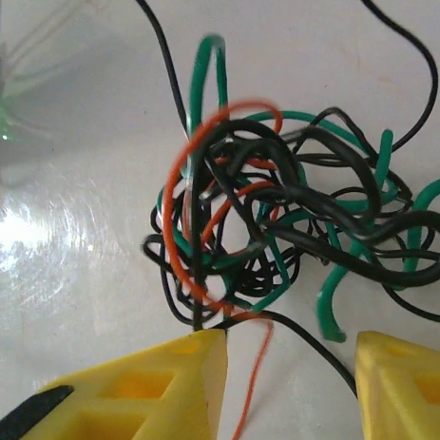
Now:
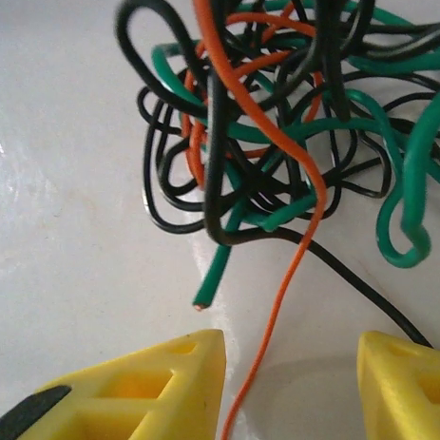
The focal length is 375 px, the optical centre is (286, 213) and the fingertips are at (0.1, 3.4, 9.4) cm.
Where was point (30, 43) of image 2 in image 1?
[127, 152]
